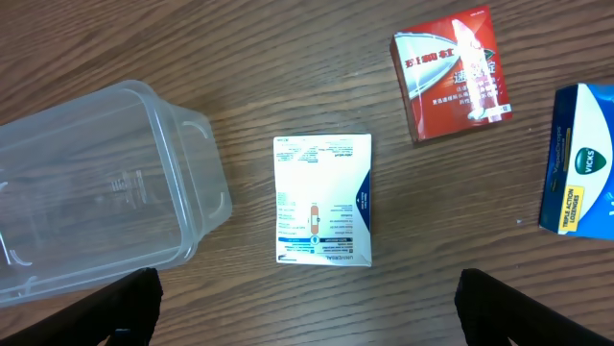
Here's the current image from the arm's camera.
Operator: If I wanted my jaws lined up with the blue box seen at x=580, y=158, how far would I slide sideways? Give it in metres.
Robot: 0.203 metres to the right
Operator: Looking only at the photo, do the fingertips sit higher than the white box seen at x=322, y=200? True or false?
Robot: False
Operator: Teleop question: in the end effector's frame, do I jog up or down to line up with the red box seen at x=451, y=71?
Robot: Up
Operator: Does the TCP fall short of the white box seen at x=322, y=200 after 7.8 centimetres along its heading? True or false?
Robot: True
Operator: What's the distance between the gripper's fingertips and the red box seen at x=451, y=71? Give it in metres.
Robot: 0.213 metres
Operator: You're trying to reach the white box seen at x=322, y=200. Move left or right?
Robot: Right
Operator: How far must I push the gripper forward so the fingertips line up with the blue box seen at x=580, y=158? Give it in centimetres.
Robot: 14.0 centimetres
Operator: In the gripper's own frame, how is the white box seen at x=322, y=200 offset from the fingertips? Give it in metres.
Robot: 0.014 metres to the right / 0.057 metres down / 0.152 metres forward
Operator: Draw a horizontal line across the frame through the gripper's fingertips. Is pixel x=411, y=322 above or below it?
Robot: Below
